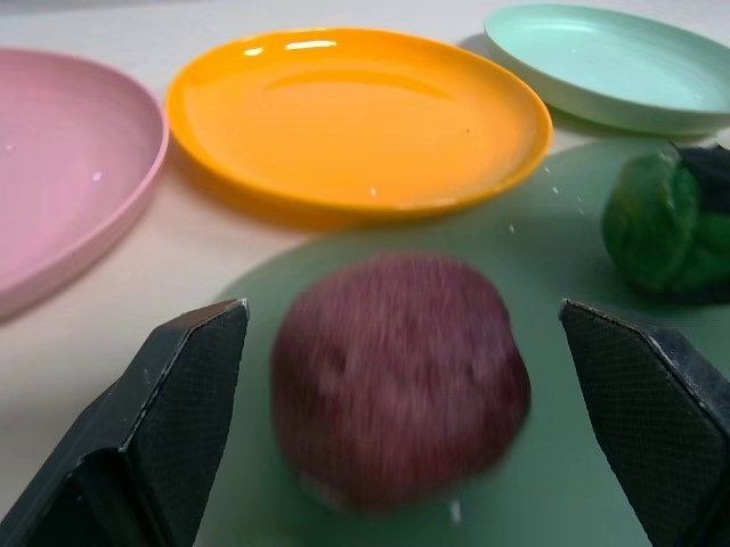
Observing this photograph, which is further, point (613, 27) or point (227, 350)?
point (613, 27)

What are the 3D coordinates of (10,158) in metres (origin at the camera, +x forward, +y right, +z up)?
(0.202, -0.161, 0.052)

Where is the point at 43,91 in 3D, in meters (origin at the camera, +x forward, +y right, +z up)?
(0.236, -0.171, 0.097)

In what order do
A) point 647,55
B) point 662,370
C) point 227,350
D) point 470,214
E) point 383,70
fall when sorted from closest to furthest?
point 662,370, point 227,350, point 470,214, point 383,70, point 647,55

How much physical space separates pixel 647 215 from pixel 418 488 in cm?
11.8

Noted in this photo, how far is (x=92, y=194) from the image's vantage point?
18.6cm

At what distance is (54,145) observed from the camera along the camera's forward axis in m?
0.210

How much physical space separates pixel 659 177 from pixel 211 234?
6.38 inches

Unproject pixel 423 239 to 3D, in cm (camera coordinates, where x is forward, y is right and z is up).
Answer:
(18.5, 2.4, 1.4)

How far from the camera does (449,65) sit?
28.8 cm

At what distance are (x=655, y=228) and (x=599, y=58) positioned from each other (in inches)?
10.33

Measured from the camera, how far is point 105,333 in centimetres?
14.6

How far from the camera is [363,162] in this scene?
0.728 feet

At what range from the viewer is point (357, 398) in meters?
0.087

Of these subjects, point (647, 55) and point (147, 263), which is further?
point (647, 55)

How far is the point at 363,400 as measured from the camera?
87 millimetres

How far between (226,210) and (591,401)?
154 millimetres

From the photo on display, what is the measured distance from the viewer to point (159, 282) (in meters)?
0.162

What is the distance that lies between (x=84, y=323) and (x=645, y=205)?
0.619 feet

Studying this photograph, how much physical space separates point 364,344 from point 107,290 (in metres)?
0.112

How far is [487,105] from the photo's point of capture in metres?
0.265

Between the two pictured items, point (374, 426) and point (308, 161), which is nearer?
point (374, 426)

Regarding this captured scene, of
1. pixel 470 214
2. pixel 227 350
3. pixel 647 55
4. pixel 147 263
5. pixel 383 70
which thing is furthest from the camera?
pixel 647 55
